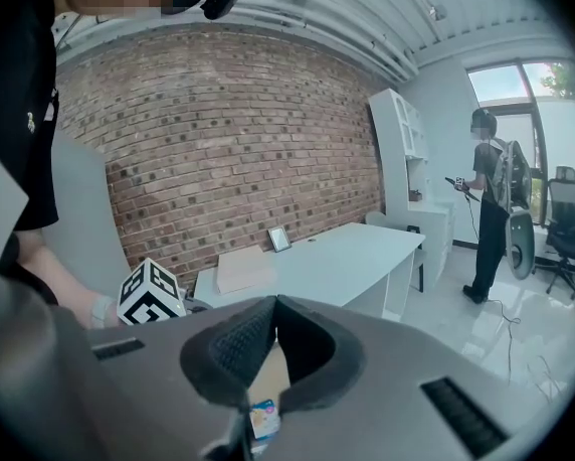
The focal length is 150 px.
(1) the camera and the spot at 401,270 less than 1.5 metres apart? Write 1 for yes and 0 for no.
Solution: 1
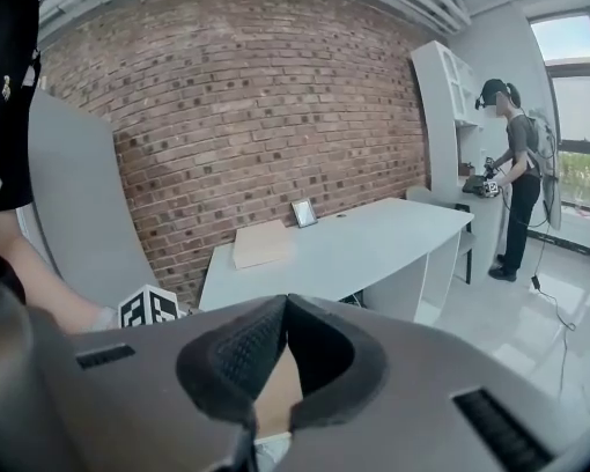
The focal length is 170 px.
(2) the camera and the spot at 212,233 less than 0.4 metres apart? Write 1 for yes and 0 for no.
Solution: 0
